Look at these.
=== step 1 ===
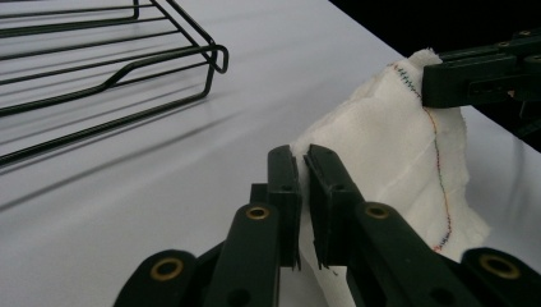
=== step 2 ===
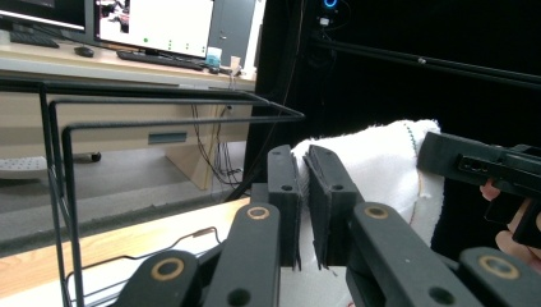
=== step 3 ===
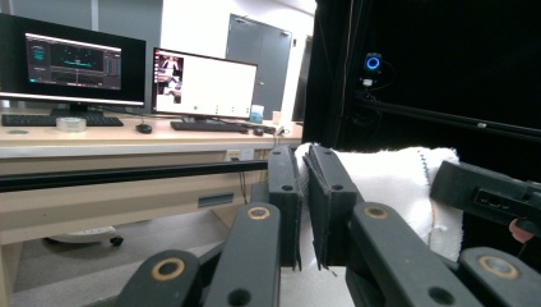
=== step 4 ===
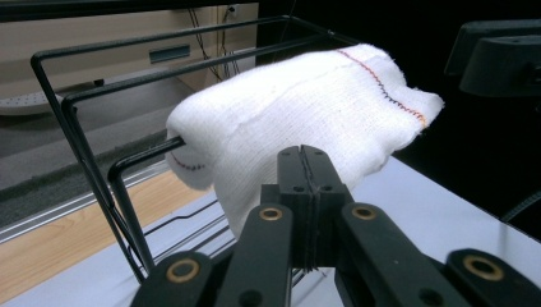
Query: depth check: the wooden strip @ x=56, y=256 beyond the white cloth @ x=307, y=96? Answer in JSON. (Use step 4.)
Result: {"result": true}
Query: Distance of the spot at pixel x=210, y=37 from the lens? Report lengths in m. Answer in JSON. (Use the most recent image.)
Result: {"result_m": 1.459}
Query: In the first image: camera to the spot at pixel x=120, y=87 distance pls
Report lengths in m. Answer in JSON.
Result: {"result_m": 0.192}
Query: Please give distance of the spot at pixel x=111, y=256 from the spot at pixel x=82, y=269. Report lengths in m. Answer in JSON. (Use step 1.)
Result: {"result_m": 0.012}
